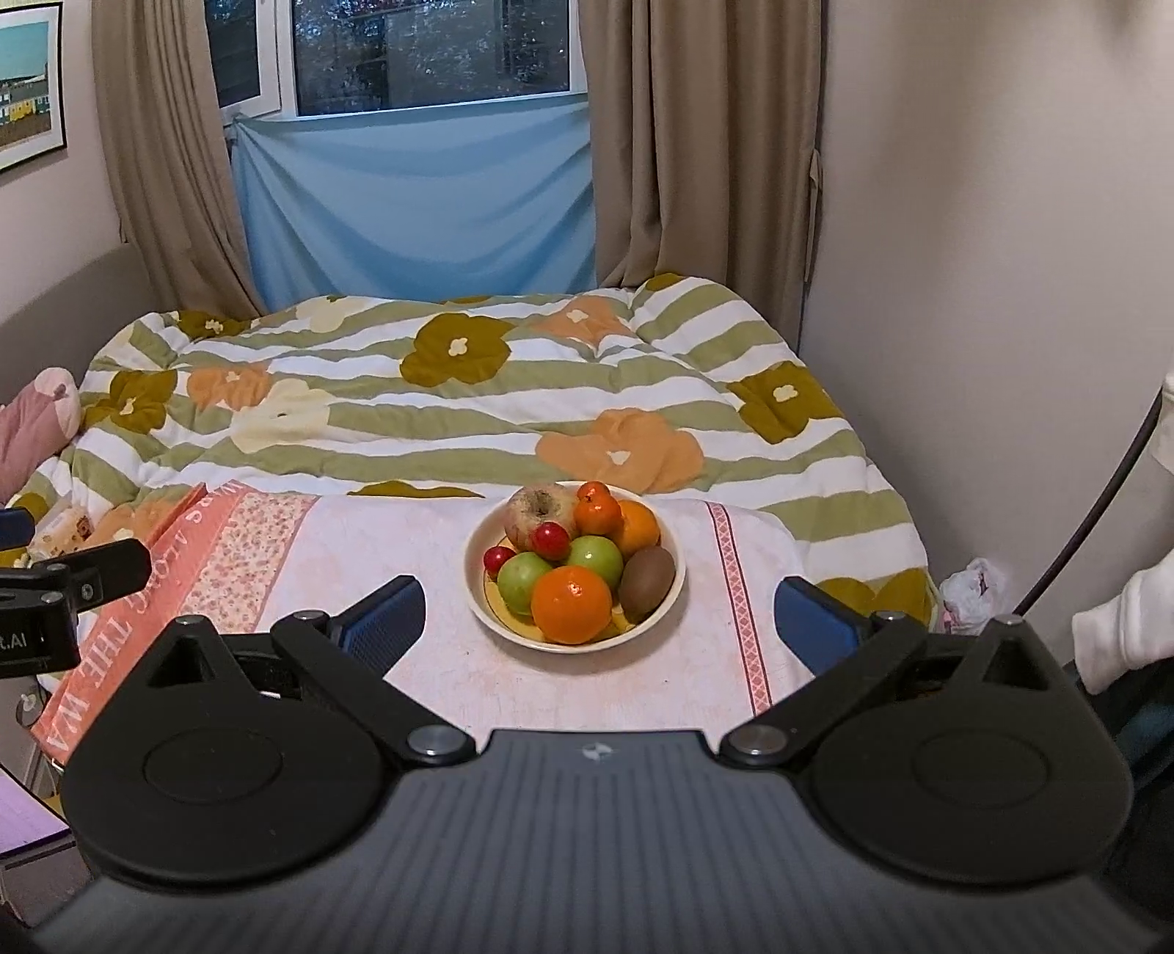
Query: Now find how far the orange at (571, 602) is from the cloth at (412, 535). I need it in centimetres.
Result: About 22.6 cm apart.
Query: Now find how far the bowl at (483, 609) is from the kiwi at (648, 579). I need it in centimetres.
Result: About 14.0 cm apart.
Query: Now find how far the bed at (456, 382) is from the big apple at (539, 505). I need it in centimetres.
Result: About 66.4 cm apart.
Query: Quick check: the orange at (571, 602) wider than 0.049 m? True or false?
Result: True
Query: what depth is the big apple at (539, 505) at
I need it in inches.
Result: Its depth is about 19.1 in.
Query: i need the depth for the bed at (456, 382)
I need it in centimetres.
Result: Depth: 107.9 cm.
